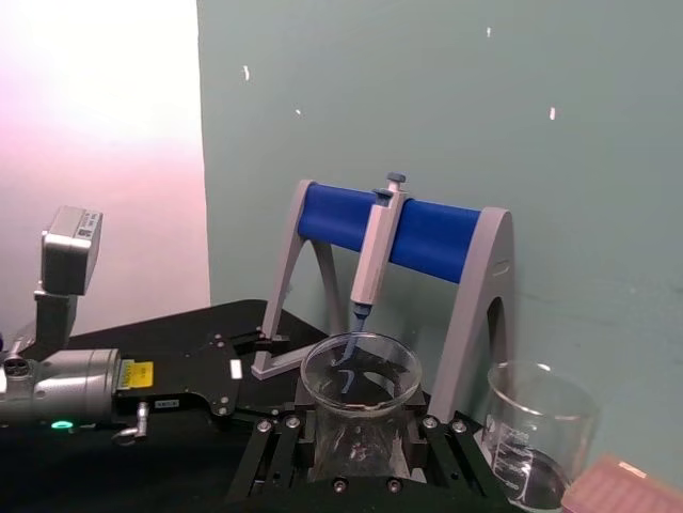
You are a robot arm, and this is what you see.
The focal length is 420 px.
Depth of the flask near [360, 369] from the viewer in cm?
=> Around 17.6 cm.
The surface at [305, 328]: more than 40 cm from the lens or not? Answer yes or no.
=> yes
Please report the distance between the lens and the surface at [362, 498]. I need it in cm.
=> Close to 10.7 cm.
